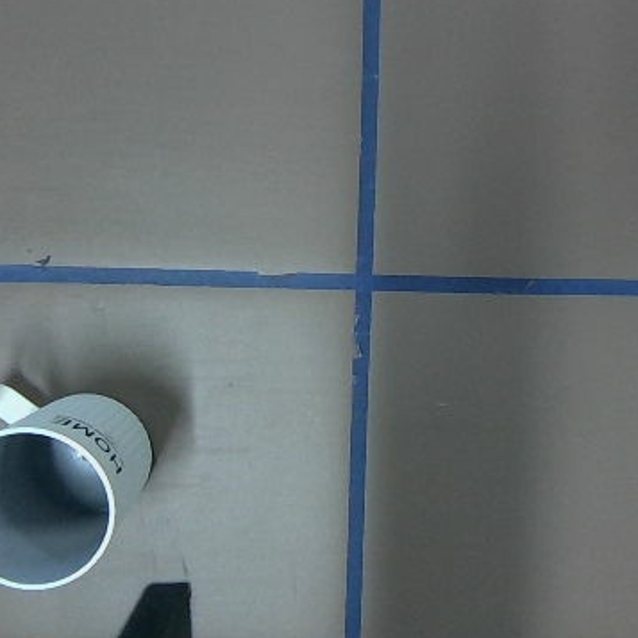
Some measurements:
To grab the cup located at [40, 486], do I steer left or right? Going by the photo, left.
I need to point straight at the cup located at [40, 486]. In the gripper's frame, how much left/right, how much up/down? Move the gripper 218 mm left and 91 mm down.
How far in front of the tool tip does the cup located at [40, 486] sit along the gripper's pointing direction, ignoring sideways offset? 335 mm forward.
